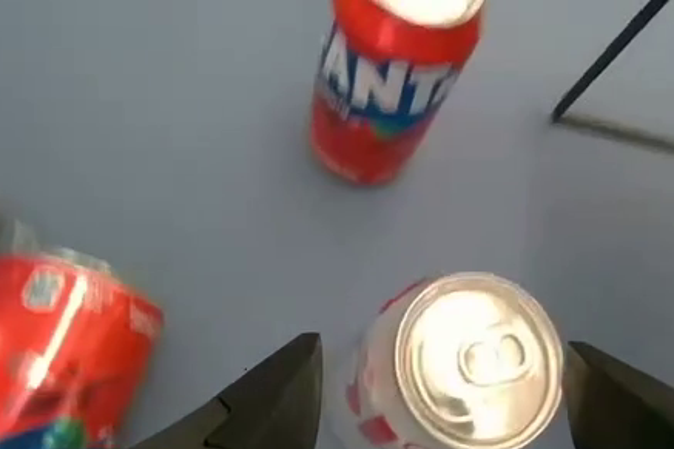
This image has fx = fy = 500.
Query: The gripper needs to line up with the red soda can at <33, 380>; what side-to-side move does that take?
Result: 13.4 cm left, approximately.
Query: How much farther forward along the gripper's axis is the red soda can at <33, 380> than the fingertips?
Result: Close to 4.7 cm.
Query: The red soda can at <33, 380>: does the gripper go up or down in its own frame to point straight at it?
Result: It's down.
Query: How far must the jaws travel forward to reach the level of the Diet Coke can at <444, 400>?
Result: About 1.8 cm.
